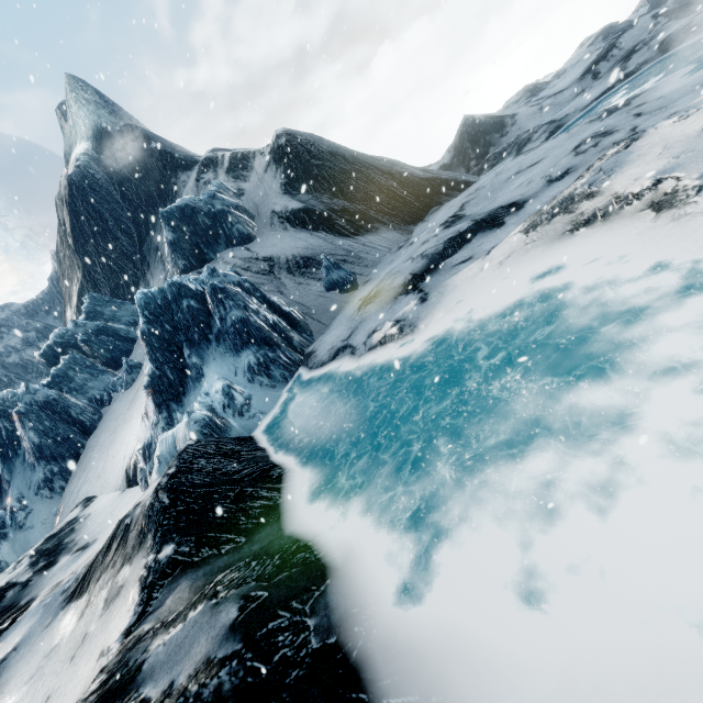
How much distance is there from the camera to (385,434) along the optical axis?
6.07 metres

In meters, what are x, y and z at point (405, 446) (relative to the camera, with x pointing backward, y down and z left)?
(-5.40, 1.46, -0.84)

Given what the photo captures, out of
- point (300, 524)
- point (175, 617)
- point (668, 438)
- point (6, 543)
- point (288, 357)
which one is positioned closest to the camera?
point (668, 438)

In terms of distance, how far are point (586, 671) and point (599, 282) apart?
490 centimetres

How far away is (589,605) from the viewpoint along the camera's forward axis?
98.0 inches

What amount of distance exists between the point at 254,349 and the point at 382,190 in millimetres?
14283

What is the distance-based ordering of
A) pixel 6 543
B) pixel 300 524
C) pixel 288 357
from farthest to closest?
1. pixel 6 543
2. pixel 288 357
3. pixel 300 524

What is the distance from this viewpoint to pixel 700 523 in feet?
8.11

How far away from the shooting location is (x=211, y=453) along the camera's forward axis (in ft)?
25.4

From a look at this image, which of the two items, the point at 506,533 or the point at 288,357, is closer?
the point at 506,533

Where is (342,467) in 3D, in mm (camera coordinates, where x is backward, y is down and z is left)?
(-6020, 1985, 160)

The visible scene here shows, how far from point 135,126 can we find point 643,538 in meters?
46.2

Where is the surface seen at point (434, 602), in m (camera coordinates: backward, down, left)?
(-3.12, 2.23, -0.74)

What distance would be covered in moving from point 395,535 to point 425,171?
2527 cm

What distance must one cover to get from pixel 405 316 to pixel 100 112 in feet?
157

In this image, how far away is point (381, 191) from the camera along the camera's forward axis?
21688mm

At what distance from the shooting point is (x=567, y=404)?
13.3 feet

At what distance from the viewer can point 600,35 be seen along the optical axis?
179 feet

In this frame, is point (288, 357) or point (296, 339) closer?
point (288, 357)

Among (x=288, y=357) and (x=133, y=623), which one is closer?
(x=133, y=623)

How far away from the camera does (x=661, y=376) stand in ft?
11.7

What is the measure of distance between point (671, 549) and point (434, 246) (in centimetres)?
1020

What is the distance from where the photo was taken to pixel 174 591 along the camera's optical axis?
4559 mm
